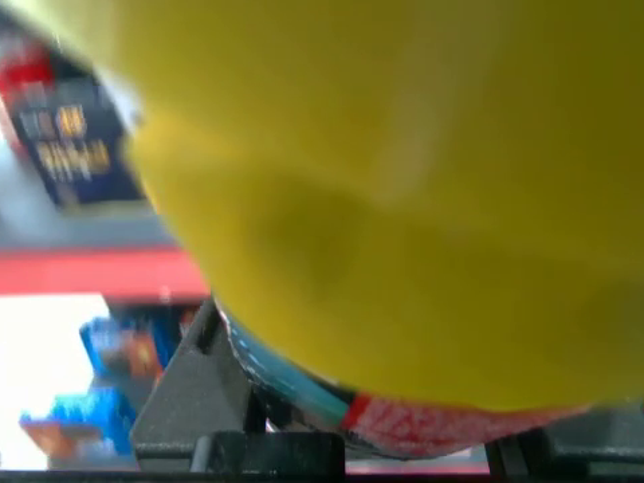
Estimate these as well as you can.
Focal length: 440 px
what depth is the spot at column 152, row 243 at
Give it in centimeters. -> 37.2 centimeters
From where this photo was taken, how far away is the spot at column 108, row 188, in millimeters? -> 387 millimeters
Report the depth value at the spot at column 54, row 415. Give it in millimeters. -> 595 millimeters
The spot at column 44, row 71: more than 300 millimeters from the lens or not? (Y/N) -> Y
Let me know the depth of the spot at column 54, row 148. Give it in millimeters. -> 365 millimeters
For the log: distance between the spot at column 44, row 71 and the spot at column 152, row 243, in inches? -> 10.0 inches
